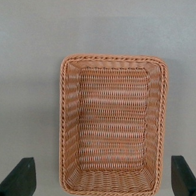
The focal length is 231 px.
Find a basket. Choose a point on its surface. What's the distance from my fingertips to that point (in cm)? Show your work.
Where the fingertips would meet: pixel (103, 160), depth ≈ 16.4 cm
Basket: pixel (64, 129), depth ≈ 54.3 cm
Ahead = object depth − fingertip depth = 54.3 − 16.4 = 37.9 cm
Right of the fingertips ≈ -11.7 cm
Down from the fingertips ≈ 6.5 cm
Distance = √(ahead² + right² + down²) = √(37.9² + (-11.7)² + 6.5²) = 40.2 cm
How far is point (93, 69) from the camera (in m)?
0.577
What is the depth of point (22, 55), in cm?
58.1
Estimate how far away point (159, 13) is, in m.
0.567
